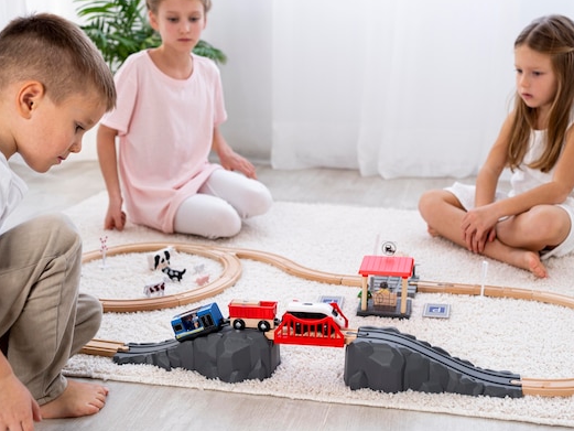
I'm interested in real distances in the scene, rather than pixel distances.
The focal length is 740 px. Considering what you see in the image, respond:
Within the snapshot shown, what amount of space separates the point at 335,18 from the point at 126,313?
163 cm

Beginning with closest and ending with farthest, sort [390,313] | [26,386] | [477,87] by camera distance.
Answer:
[26,386] < [390,313] < [477,87]

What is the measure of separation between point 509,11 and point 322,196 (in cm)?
92

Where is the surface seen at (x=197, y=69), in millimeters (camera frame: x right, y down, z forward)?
(-259, -422, 2141)

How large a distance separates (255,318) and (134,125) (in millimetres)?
1024

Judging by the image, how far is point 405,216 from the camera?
2.15 meters

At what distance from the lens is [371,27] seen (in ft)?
8.61

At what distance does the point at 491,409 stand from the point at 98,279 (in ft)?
3.01

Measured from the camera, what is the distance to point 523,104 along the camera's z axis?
1845mm

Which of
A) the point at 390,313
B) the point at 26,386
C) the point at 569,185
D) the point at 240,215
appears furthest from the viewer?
the point at 240,215

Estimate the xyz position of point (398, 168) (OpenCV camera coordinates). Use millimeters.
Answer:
(409, -174, 2699)

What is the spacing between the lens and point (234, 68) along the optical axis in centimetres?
293

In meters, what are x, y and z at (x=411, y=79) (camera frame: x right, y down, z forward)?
(0.46, -0.50, 2.68)

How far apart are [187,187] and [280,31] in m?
0.98

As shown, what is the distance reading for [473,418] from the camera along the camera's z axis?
3.61 ft

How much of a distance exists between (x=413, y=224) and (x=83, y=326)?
1139mm

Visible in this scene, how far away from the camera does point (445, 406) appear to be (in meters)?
1.13

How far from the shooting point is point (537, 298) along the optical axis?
1526mm

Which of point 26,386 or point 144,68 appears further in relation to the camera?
point 144,68

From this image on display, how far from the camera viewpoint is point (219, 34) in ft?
9.49

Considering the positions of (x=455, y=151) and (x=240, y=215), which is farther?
(x=455, y=151)

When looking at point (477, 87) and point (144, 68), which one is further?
point (477, 87)

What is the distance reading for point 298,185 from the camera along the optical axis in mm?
2551
